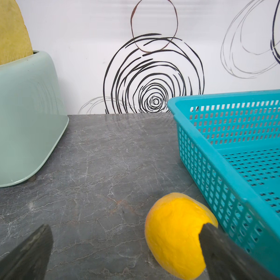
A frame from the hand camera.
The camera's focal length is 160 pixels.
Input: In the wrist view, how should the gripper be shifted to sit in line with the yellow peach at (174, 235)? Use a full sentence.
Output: The sideways and vertical offset from the gripper's axis to the yellow peach at (174, 235) is 0.043 m to the right and 0.044 m down.
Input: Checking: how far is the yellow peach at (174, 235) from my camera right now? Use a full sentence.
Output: Seen from the camera, the yellow peach at (174, 235) lies at a depth of 0.139 m.
